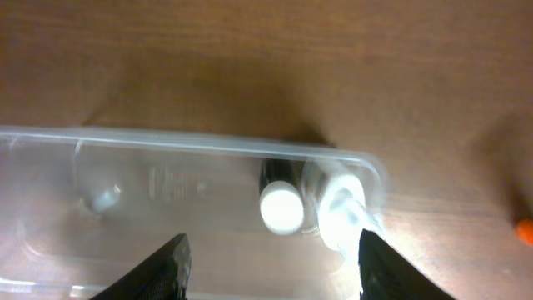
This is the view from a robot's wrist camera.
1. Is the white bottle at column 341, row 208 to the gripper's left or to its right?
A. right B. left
A
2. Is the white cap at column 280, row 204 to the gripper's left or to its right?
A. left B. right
B
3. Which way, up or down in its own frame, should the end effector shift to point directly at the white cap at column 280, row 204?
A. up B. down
B
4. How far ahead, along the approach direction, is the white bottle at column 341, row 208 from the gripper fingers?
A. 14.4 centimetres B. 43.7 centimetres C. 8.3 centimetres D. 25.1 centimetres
C
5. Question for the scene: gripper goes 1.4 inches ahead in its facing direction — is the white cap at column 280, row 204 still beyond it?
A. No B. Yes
B
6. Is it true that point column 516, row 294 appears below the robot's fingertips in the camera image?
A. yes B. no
A
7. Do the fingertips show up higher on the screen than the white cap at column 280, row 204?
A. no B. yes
A
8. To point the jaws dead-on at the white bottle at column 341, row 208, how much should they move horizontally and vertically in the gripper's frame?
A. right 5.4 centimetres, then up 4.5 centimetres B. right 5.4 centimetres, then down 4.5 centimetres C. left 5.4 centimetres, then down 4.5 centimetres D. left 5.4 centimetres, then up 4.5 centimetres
B
